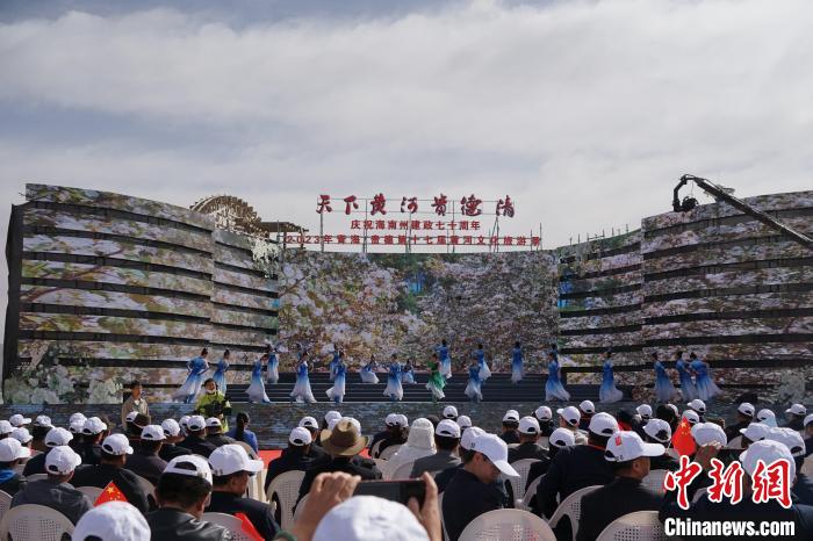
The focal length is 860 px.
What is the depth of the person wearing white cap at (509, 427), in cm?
959.4
